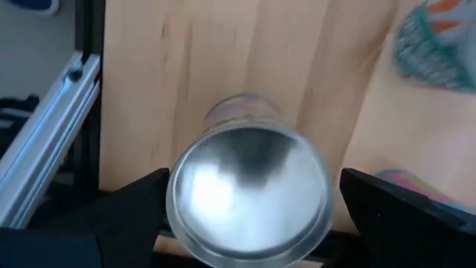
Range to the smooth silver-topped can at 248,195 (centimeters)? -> 10.2 cm
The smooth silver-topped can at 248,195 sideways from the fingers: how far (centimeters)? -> 0.5 cm to the left
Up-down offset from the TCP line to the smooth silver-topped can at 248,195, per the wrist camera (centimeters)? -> 0.3 cm down
